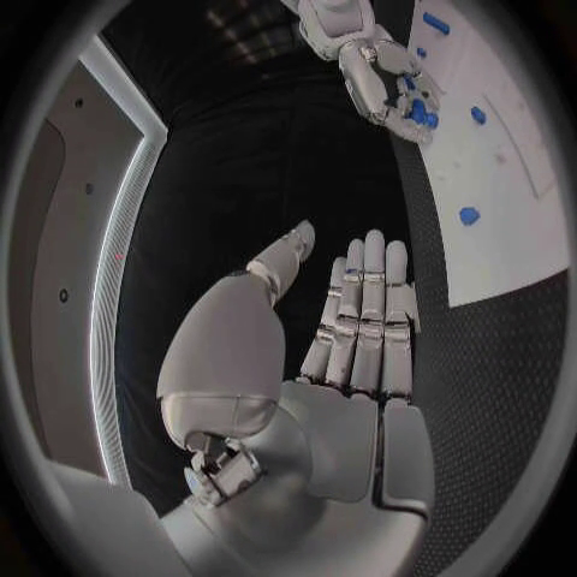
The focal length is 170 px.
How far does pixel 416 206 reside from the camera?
0.267 meters

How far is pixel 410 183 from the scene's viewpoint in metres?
0.278

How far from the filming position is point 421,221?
0.255m

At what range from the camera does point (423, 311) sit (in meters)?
0.242

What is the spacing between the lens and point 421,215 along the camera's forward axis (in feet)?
0.831

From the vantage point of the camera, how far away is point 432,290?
0.223m

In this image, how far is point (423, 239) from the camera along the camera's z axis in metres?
0.250
